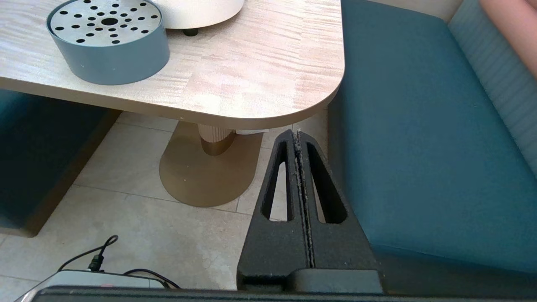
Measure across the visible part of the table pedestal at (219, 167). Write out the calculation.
Real span ~ 38.6 cm
Endpoints: (160, 159), (254, 173)
Span in the image = sqrt((254 - 160)**2 + (173 - 159)**2) = 95 px
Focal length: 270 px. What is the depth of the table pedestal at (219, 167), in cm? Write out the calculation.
Depth = focal length * real span / span in the image = 270 * 38.6 / 95 = 109.7 cm
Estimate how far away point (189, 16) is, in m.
0.363
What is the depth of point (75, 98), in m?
0.310
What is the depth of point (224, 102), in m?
0.318
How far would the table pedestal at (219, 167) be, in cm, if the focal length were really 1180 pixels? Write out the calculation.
Depth = focal length * real span / span in the image = 1180 * 38.6 / 95 = 479.5 cm
